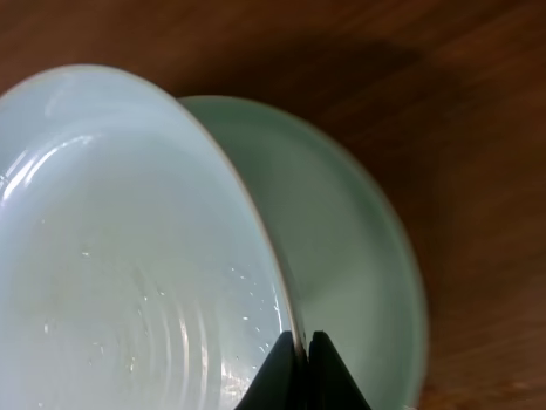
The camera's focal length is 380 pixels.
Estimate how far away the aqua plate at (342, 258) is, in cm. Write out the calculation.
True size ≈ 5.1 cm
Edge pixels: (288, 262), (393, 208)
Size in the image = √((393 - 288)² + (262 - 208)²) = 118 px
Distance = focal length × true size / size in the image = 380 × 5.1 / 118 = 16.4 cm
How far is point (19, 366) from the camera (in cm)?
14.6
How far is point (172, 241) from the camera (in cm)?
11.9
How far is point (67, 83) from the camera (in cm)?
12.4
